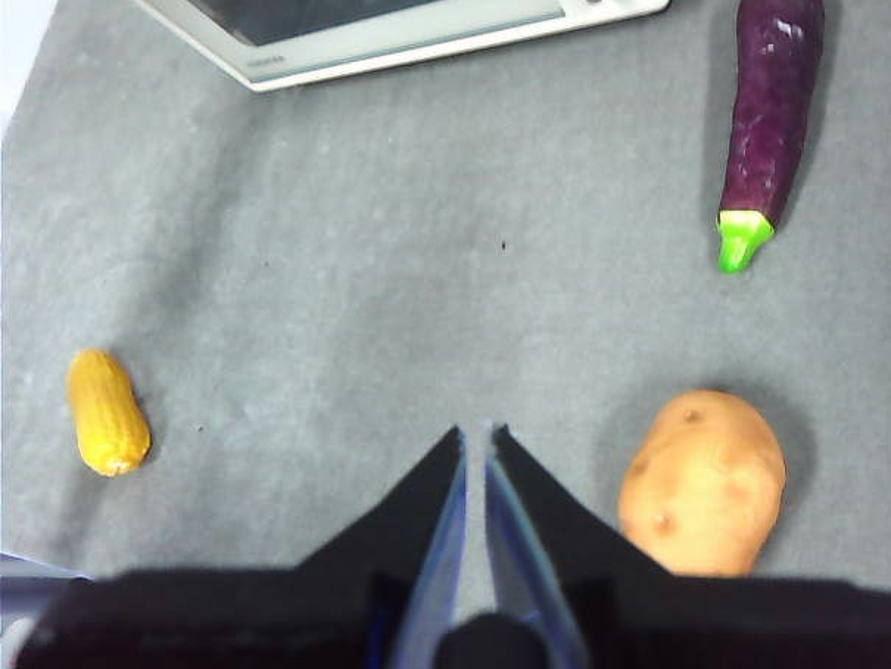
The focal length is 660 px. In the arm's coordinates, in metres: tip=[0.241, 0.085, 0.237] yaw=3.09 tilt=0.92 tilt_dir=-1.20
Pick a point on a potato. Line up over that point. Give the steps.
Potato: pixel (703, 481)
Where the gripper would land: (676, 538)
Gap right in the picture ≈ 0.014 m
Gap up in the picture ≈ 0.022 m
Picture right, in the arm's axes = (cos(yaw), sin(yaw)) = (cos(3.09), sin(3.09)) = (-0.999, 0.052)
Picture up, in the arm's axes = (-sin(yaw), cos(yaw)) = (-0.052, -0.999)
Move = gap right × picture right + gap up × picture up = 0.014 × (-0.999, 0.052) + 0.022 × (-0.052, -0.999) = (-0.015, -0.021) m
Goal = tip + move = (0.241, 0.085) + (-0.015, -0.021) = (0.226, 0.064) m
Length of the move = √((-0.015)² + (-0.021)²) = 0.026 m
Lined up before the move (within 0.02 m)? 0.026 ≥ 0.02, so no
